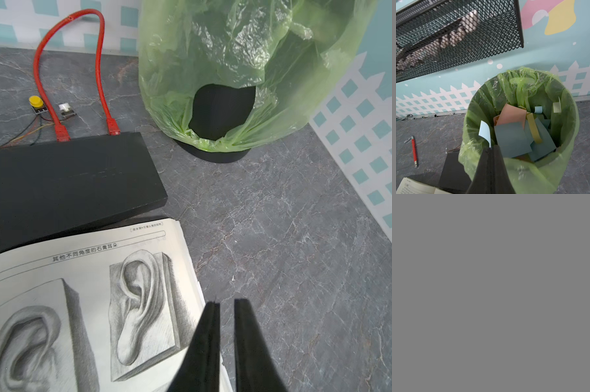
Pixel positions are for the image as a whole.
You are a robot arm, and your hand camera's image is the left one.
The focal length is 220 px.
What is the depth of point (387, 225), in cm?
53.4
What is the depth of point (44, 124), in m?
0.280
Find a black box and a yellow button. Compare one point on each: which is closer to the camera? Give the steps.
Black box: at (70, 183), depth ≈ 23.6 cm
Yellow button: at (35, 101), depth ≈ 26.9 cm
Comparison: 23.6 < 26.9
Answer: black box
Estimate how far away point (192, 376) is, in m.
0.061
